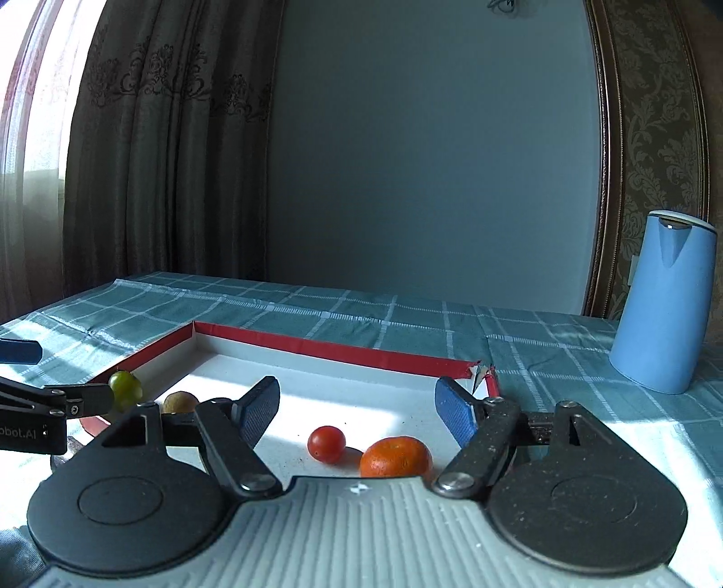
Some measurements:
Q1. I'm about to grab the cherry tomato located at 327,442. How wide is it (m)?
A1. Roughly 0.025 m.

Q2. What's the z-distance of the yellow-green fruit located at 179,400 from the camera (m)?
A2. Roughly 0.228 m.

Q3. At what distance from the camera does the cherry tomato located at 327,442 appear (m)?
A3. Roughly 0.215 m.

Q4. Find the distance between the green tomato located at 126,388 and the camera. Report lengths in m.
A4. Roughly 0.226 m.

